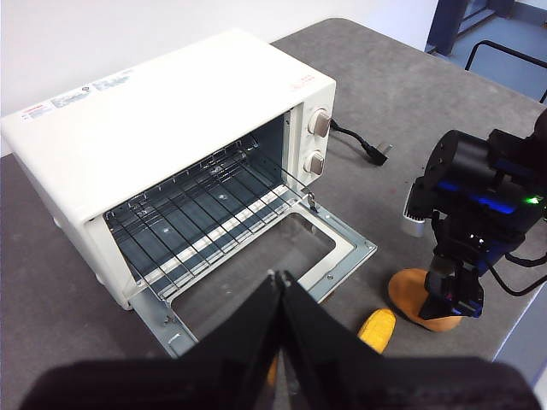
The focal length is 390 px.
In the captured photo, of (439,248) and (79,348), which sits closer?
(439,248)

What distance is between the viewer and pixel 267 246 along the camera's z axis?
23.44 inches

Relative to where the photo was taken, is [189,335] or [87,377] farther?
[189,335]

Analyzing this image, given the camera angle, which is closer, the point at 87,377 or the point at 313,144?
the point at 87,377

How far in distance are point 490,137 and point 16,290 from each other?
618 mm

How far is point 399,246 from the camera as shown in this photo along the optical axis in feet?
1.970

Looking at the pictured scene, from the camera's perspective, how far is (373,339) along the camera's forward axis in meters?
0.468

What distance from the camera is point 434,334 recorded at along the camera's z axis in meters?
0.507

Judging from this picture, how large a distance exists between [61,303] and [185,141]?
294 millimetres

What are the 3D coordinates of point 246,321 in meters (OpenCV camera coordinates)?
(-0.008, 0.028, 0.094)

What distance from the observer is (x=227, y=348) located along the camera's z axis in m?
0.082

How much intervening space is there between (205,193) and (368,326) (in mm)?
315

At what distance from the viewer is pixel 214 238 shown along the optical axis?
54.9cm

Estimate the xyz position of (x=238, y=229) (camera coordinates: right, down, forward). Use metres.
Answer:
(-0.060, 0.035, 0.565)

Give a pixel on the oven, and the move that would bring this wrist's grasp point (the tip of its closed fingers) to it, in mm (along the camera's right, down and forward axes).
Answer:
(171, 129), offset (-125, -117, 322)

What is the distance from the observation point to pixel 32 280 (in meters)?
0.549

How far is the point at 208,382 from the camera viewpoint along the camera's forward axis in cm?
5.3
